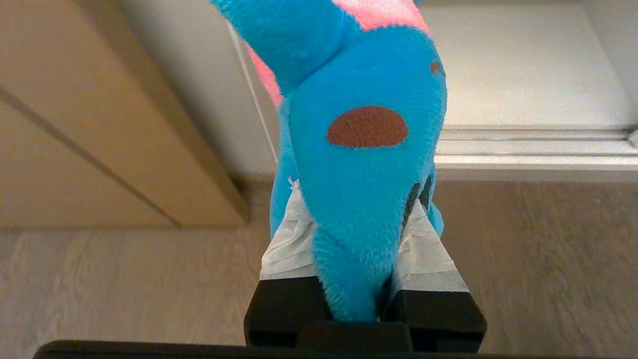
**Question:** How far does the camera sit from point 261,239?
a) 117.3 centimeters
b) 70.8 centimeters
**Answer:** b

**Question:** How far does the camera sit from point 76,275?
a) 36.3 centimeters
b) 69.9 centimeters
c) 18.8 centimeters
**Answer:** b

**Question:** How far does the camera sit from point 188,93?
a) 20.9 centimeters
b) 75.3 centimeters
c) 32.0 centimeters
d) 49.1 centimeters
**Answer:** d

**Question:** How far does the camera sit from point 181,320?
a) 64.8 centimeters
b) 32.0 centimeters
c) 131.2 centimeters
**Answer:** a

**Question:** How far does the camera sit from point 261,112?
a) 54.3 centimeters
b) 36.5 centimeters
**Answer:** a

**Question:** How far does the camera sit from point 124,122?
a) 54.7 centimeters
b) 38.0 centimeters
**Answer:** b

